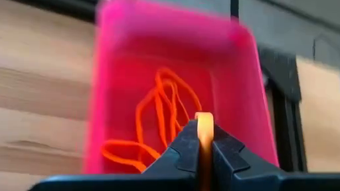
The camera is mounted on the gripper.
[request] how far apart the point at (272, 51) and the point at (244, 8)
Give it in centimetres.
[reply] 157.1 centimetres
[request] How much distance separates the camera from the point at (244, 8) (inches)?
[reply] 63.7 inches
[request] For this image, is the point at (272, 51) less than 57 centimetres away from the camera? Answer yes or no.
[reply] yes
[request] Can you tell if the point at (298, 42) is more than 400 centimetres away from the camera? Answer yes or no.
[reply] no
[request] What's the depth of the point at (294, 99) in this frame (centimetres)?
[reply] 23.2 centimetres
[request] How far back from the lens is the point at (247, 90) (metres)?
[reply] 0.181 metres
